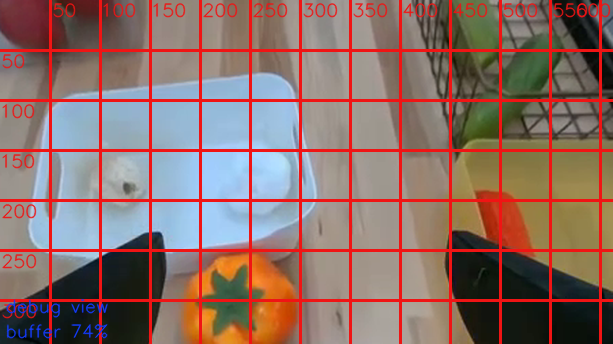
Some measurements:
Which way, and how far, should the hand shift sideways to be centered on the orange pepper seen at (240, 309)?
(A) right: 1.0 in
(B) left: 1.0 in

B

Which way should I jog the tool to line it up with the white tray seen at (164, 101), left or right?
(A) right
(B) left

B

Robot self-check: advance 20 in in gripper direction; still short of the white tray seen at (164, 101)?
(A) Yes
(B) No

B

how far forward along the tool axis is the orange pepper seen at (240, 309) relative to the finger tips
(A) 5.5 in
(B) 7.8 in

A

